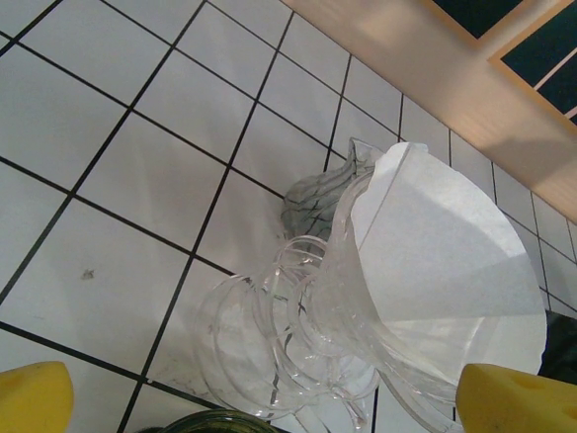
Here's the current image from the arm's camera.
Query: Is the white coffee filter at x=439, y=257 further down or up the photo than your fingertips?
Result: up
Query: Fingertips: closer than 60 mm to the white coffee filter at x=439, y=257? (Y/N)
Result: N
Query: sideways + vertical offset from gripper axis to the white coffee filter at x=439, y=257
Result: 86 mm to the right / 20 mm down
